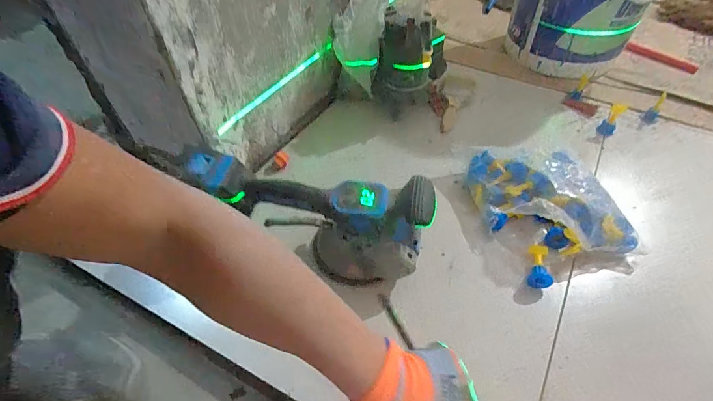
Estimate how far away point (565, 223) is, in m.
0.522
